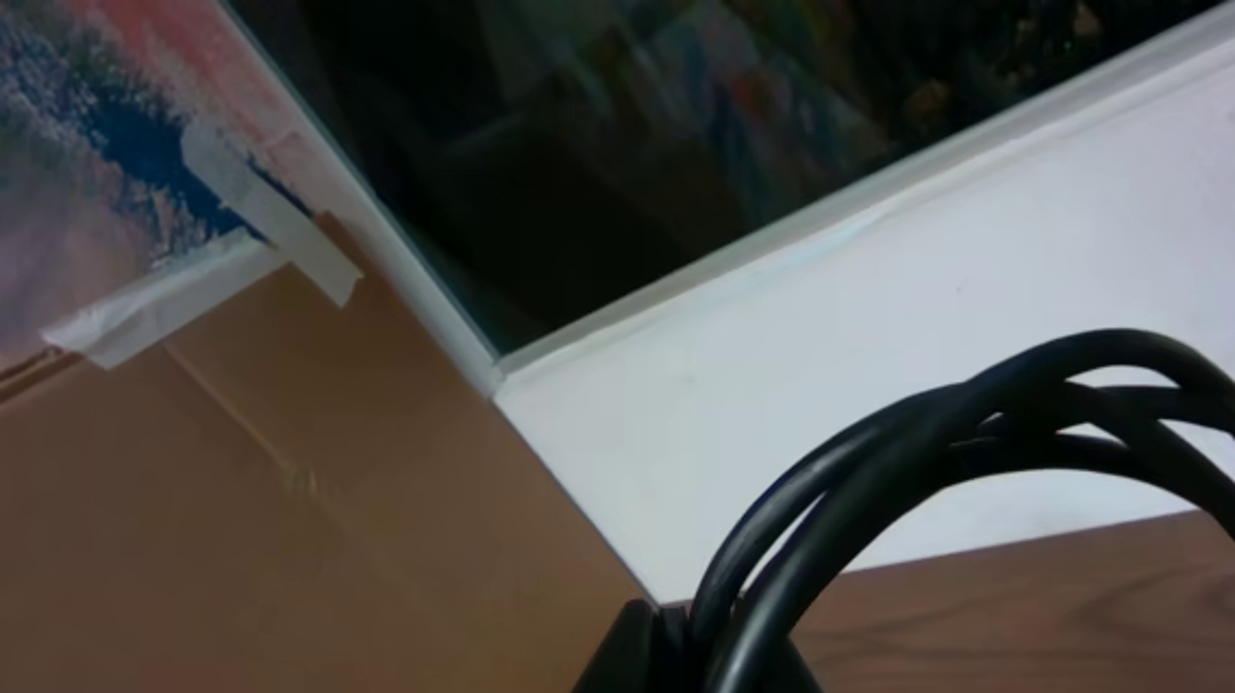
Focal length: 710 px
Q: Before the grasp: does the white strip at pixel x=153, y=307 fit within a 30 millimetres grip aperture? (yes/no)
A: No
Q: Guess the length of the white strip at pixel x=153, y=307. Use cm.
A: 17.7 centimetres
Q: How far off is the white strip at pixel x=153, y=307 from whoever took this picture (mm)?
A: 561 millimetres
